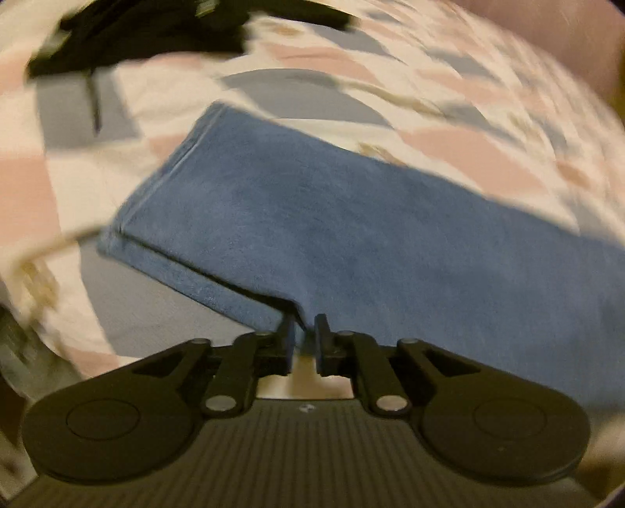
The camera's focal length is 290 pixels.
true distance the spot at pixel 213,17 to the jeans at 351,234 - 33.6cm
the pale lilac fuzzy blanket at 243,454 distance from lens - not in the image
bedspread pixel - 449,148
the spot at pixel 255,256 depth estimate - 19.4cm
